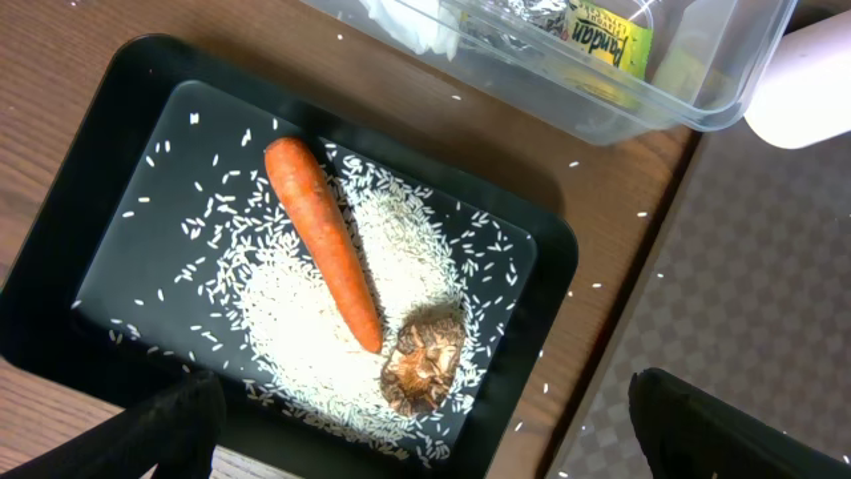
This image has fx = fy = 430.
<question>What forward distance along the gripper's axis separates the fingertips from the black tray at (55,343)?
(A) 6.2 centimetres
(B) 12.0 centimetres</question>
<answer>B</answer>
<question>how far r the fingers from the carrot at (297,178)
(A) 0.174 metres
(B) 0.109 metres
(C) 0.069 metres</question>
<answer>A</answer>
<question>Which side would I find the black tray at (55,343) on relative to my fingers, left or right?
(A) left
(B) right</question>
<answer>A</answer>
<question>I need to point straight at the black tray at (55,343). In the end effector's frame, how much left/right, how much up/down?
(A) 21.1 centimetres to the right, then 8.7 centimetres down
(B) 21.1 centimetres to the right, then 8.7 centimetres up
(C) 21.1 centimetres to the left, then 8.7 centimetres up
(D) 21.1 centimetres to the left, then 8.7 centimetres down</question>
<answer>D</answer>
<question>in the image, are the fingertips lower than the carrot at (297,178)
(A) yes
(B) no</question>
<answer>A</answer>
